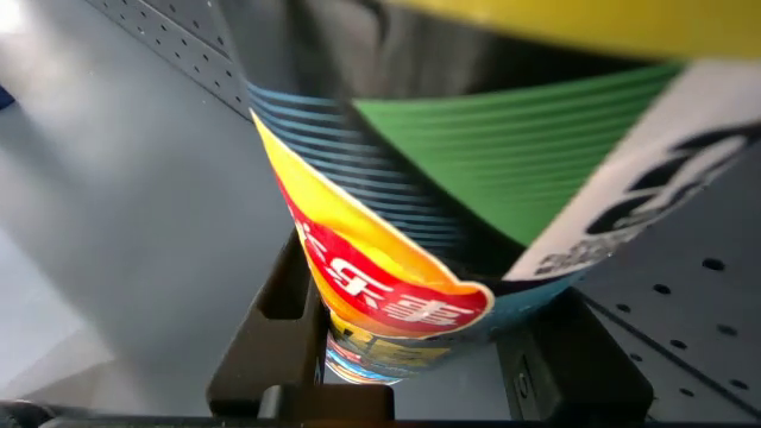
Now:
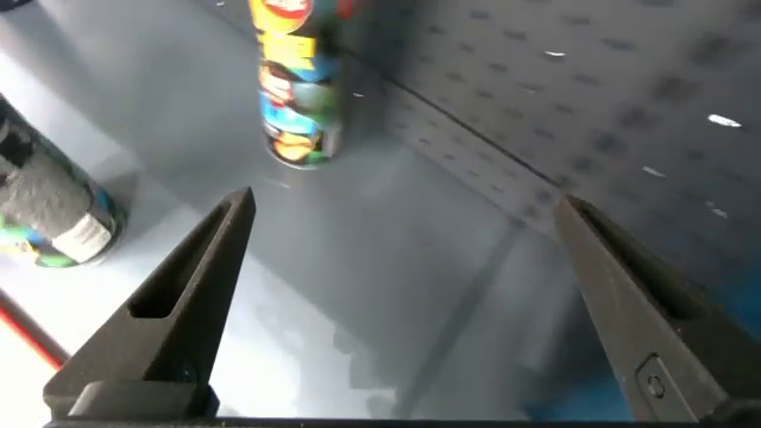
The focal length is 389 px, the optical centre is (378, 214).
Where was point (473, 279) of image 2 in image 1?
out of view
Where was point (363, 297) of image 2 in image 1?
out of view
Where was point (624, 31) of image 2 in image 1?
out of view
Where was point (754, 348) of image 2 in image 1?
on the gripper
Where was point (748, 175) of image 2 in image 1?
out of view
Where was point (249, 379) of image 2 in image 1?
out of view
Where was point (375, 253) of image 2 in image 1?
out of view
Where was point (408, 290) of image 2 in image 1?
out of view
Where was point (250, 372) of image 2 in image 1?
out of view
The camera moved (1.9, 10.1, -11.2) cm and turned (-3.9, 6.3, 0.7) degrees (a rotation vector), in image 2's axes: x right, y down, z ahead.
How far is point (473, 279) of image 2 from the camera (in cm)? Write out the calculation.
In image 1: out of view, so can't triangulate
Depth ≈ 32.7 cm
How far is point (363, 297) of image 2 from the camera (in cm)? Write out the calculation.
In image 1: out of view, so can't triangulate
Depth ≈ 30.5 cm
